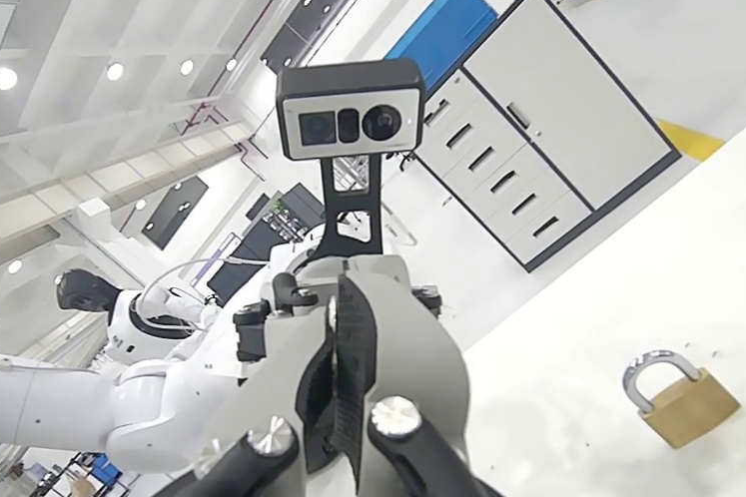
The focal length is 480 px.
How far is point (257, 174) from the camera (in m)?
5.393
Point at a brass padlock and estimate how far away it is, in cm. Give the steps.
Pixel: (697, 404)
Edges: (647, 423), (702, 368)
Span in pixels = √((702 - 647)² + (423 - 368)²) = 78 px
Real span ≈ 4.3 cm
Distance from the camera = focal length · real span / span in pixels = 480 · 4.3 / 78 = 26.5 cm
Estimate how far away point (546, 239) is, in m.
2.075
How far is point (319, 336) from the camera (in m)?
0.111
